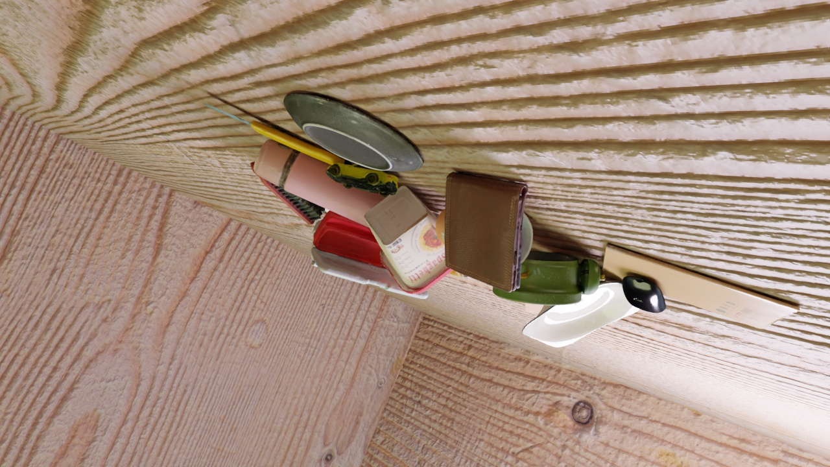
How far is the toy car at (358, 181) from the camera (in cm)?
81.4
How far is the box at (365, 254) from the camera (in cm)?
95.4
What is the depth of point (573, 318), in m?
0.87
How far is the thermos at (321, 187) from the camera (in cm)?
90.8
